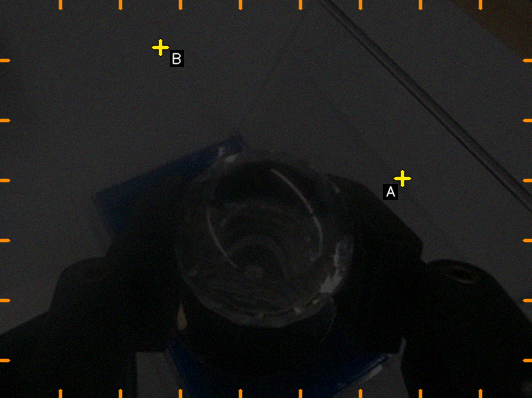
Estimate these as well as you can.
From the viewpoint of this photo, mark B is 271 mm away.
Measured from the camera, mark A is 247 mm away.
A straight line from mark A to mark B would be 180 mm long.
